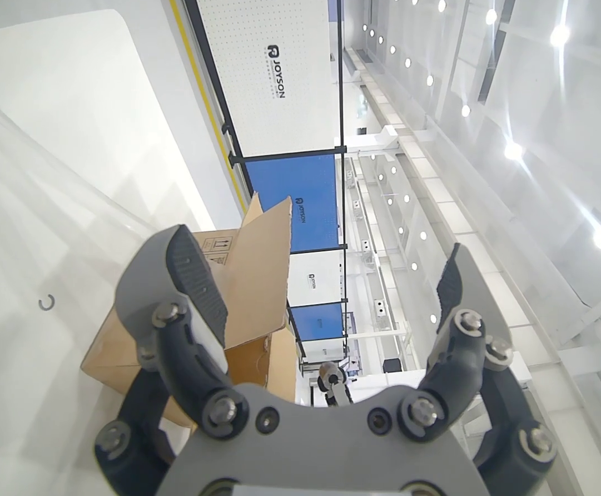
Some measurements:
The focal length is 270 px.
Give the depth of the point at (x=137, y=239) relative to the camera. Looks like 0.45 metres.
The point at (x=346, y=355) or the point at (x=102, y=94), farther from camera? the point at (x=346, y=355)
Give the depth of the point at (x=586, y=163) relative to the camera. 2.78 metres or so.
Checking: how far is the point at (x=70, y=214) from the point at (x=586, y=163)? Somewhere around 4.68 metres.
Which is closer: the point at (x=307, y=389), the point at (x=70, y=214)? The point at (x=70, y=214) is the nearer one.
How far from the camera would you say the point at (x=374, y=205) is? 7.43 metres or so.
